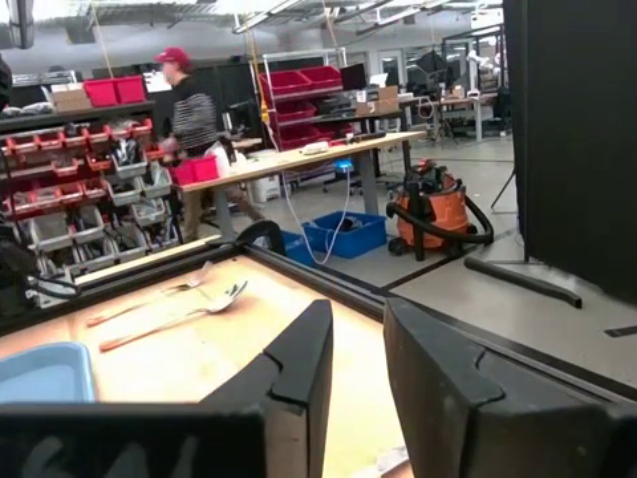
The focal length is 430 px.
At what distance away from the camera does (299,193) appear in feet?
15.48

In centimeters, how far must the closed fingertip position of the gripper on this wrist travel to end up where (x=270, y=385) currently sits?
5.0

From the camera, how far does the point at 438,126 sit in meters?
5.50

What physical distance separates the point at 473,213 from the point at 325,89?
7.167 feet

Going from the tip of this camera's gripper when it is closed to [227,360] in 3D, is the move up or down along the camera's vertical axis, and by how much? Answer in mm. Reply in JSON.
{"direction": "down", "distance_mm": 109}

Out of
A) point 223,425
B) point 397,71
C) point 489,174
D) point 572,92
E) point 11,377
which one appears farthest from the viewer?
point 397,71

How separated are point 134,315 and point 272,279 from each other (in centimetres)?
20.2

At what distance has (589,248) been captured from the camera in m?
2.07

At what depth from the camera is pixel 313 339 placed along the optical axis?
0.261ft

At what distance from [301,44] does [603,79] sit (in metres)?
4.03

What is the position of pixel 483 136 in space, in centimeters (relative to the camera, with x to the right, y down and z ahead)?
(222.1, -138.5, 580.1)

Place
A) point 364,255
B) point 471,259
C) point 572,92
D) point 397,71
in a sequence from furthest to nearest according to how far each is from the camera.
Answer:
1. point 397,71
2. point 364,255
3. point 471,259
4. point 572,92

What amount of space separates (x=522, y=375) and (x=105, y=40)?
532.4 cm

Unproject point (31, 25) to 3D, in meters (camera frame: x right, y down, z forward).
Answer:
(-2.812, -2.083, 4.135)

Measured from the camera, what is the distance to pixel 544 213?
2.32m

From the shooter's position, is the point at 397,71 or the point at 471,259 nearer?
the point at 471,259

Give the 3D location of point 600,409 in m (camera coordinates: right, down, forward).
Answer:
(0.024, 0.014, 0.036)

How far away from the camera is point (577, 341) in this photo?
5.723ft

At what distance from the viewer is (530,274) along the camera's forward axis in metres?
2.37

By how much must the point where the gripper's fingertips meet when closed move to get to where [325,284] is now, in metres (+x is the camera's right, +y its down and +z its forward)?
(0.000, 0.042, 0.468)

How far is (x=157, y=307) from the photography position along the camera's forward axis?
2.020 feet

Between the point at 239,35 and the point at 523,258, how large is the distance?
4.01m

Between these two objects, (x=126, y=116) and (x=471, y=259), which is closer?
(x=126, y=116)

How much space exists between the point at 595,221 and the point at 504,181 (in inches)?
82.12

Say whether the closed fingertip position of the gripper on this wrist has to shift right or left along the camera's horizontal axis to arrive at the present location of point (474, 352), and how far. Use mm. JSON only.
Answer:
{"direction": "right", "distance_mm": 17}

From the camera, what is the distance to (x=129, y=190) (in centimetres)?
215.4

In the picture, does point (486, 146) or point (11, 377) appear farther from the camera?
point (486, 146)
